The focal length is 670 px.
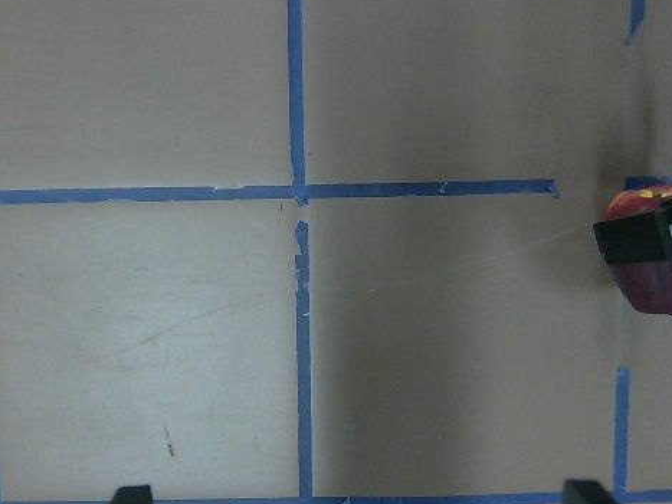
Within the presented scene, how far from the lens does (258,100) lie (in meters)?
0.48

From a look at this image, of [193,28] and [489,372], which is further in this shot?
[489,372]

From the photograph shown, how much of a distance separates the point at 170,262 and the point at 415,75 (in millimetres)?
223

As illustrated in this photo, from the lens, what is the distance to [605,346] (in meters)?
0.51

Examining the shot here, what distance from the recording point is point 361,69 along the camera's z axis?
18.86 inches

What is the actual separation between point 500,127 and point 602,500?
385 mm

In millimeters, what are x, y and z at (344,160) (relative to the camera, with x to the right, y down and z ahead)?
(6, -66, 485)

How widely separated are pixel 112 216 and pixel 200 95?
109 mm

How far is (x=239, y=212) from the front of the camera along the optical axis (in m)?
0.48

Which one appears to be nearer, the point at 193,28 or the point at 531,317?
the point at 193,28

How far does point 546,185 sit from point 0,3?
0.41 meters

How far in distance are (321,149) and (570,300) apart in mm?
215

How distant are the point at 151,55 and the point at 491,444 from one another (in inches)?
15.00

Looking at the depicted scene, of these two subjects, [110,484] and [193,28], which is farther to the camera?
[110,484]

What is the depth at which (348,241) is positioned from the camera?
491mm

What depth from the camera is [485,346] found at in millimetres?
503

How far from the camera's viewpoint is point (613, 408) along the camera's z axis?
51.2 centimetres

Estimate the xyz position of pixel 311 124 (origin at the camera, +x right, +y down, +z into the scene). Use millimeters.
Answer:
(-18, -92, 481)

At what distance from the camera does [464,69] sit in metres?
0.48

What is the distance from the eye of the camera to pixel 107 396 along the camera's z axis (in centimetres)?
49.5

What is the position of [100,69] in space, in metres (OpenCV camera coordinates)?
(-0.169, -0.130, 0.470)
